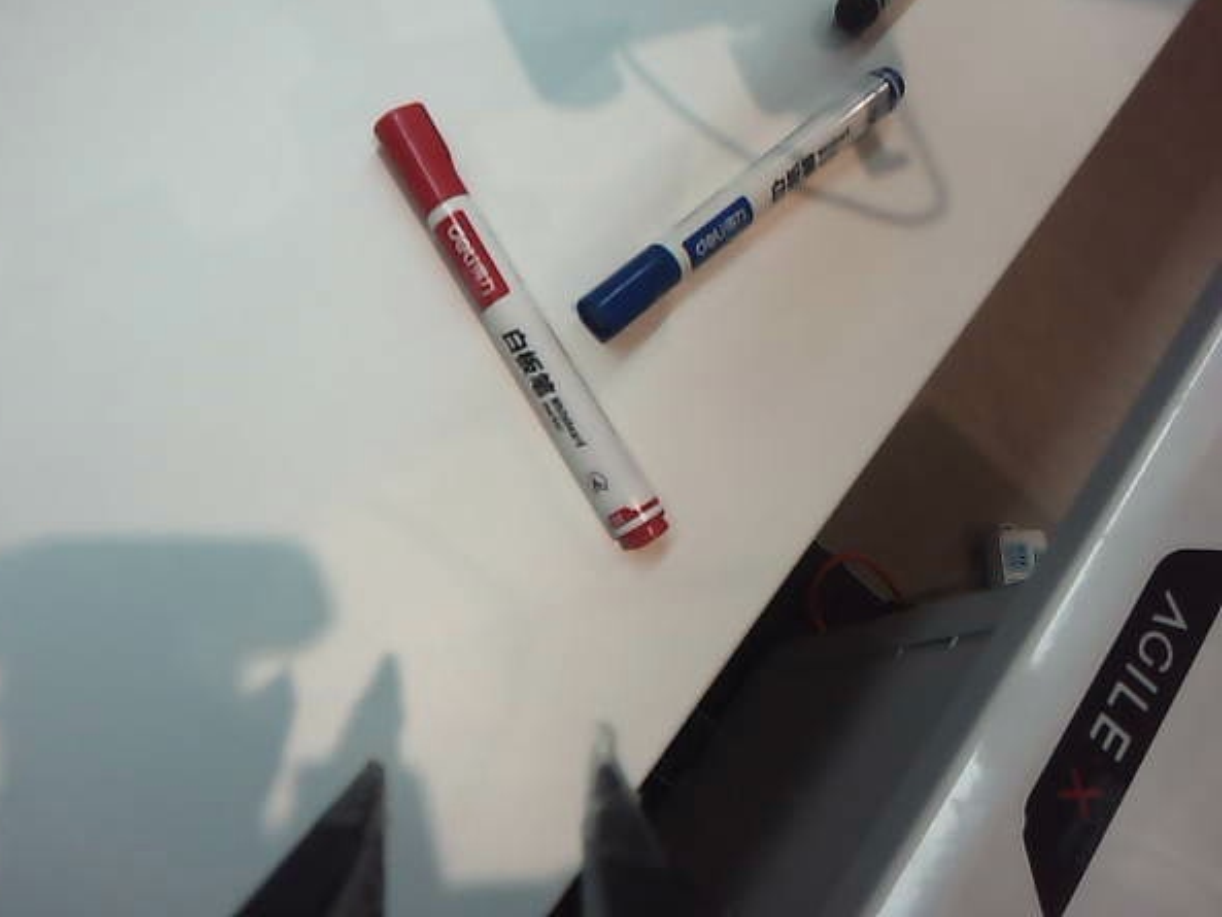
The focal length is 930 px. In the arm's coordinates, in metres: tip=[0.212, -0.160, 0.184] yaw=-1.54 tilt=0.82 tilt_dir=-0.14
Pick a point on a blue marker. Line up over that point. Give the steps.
Blue marker: at (784, 165)
Spot straight below the gripper: (428, 746)
Offset right in the image ≈ 0.098 m
Offset up in the image ≈ 0.177 m
Image right, in the arm's axes = (cos(yaw), sin(yaw)) = (cos(-1.54), sin(-1.54)) = (0.031, -1.000)
Image up, in the arm's axes = (-sin(yaw), cos(yaw)) = (1.000, 0.031)
Move = offset right × image right + offset up × image up = 0.098 × (0.031, -1.000) + 0.177 × (1.000, 0.031) = (0.180, -0.093) m
Target = tip + move = (0.212, -0.160) + (0.180, -0.093) = (0.392, -0.253) m
Distance to move = √(0.180² + (-0.093)²) = 0.203 m
Lined up to begin with (within 0.02 m)? 0.203 ≥ 0.02, so no
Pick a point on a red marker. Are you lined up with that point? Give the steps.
Red marker: at (569, 413)
Spot straight below the gripper: (428, 746)
Offset right in the image ≈ 0.032 m
Offset up in the image ≈ 0.089 m
Image right, in the arm's axes = (cos(yaw), sin(yaw)) = (cos(-1.54), sin(-1.54)) = (0.031, -1.000)
Image up, in the arm's axes = (-sin(yaw), cos(yaw)) = (1.000, 0.031)
Move = offset right × image right + offset up × image up = 0.032 × (0.031, -1.000) + 0.089 × (1.000, 0.031) = (0.090, -0.029) m
Target = tip + move = (0.212, -0.160) + (0.090, -0.029) = (0.302, -0.189) m
Distance to move = √(0.090² + (-0.029)²) = 0.095 m
Lined up (within 0.02 m)? 0.095 ≥ 0.02, so no
